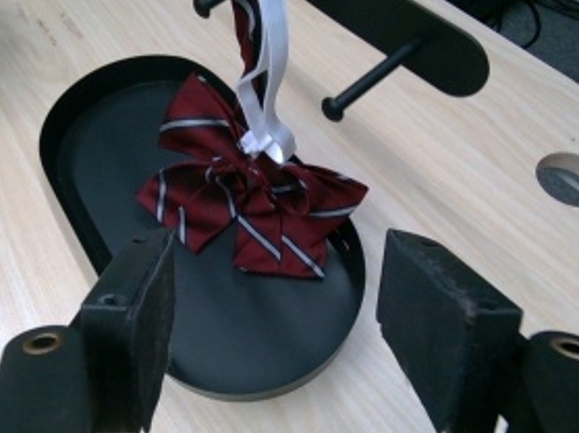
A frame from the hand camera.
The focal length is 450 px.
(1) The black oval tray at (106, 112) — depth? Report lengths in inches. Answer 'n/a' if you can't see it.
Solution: ~14.9 inches
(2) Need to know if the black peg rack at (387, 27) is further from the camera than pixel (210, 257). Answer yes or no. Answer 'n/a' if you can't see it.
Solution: no
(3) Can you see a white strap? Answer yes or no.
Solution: yes
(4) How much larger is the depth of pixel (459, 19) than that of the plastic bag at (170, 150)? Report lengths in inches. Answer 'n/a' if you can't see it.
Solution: n/a
